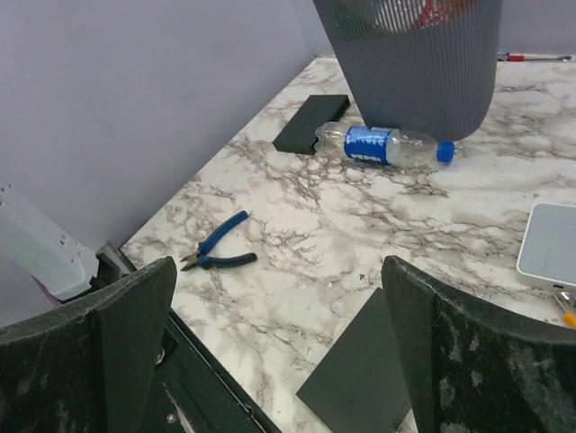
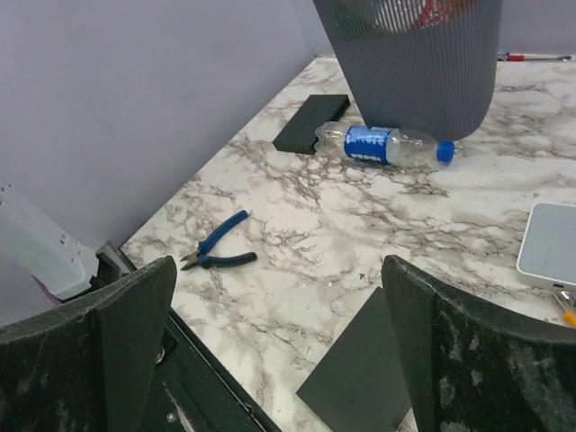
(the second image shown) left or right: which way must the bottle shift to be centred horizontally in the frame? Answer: left
